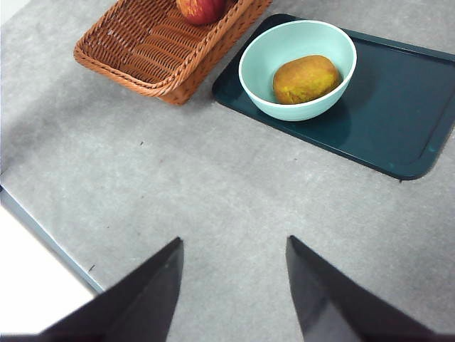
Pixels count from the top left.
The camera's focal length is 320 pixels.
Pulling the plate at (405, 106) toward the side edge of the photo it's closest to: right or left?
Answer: Right.
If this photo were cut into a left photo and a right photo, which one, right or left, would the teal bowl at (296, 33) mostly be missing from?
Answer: Left.
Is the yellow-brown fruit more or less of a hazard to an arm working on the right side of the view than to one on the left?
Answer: More.
